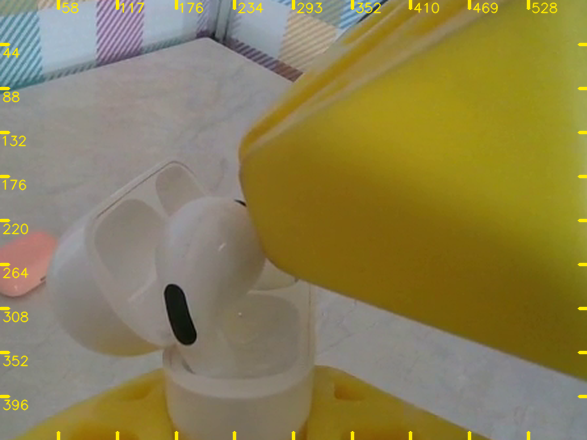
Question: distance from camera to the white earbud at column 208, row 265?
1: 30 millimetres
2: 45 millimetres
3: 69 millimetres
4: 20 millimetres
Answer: 3

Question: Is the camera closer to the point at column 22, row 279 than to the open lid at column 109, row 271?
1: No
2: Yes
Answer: 1

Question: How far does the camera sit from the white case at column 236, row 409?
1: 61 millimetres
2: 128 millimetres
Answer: 1

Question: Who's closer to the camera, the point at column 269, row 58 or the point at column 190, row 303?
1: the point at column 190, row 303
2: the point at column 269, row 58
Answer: 1

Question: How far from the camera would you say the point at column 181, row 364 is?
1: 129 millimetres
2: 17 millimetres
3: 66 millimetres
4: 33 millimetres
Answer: 3

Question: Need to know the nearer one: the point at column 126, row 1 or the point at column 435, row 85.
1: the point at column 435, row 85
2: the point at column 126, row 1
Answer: 1

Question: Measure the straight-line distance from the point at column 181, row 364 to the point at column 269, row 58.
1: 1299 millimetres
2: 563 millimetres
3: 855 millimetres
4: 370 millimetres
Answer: 3

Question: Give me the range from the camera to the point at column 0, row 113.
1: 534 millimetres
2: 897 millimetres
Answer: 1

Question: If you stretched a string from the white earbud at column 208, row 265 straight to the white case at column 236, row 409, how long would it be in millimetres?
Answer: 19 millimetres

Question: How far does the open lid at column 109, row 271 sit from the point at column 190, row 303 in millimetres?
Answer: 11 millimetres

